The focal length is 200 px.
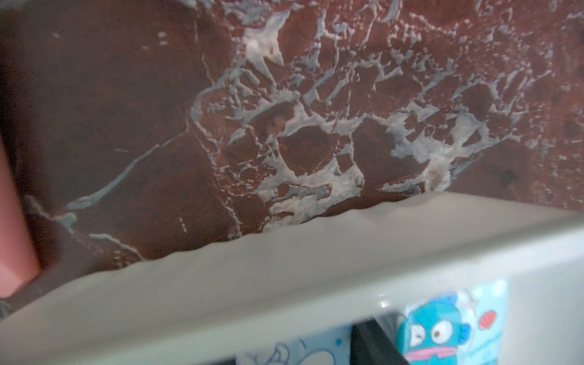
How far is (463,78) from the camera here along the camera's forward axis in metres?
0.098

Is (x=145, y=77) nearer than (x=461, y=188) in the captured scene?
Yes

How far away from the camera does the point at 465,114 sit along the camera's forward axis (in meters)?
0.101

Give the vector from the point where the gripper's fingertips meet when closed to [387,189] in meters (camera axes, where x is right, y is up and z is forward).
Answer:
(0.048, 0.047, 0.007)

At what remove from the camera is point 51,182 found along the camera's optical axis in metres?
0.085

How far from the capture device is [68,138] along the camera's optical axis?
0.083 meters

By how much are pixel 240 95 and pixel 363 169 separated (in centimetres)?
6.5

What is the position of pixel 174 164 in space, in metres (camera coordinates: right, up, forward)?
(-0.051, 0.007, 0.089)

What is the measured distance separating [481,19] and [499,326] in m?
0.126

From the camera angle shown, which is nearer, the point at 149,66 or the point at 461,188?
the point at 149,66

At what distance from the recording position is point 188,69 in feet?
0.275

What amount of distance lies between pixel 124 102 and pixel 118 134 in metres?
0.013

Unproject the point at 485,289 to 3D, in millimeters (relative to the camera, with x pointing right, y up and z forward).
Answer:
(74, -38, 78)

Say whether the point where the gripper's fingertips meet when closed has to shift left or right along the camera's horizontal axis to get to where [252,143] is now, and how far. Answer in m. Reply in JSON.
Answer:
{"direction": "left", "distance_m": 0.018}

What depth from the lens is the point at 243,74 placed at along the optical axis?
87 mm

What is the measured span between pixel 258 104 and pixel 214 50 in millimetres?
26

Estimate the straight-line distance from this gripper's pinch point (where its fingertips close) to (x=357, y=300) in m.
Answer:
0.037

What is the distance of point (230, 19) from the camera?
8.3 cm

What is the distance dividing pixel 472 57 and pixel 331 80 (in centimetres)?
6.9

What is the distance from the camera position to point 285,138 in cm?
9.3

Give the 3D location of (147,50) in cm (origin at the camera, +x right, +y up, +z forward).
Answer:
(-5.7, 4.9, 8.1)

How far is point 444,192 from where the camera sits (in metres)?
0.104

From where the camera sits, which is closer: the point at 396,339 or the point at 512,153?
the point at 396,339
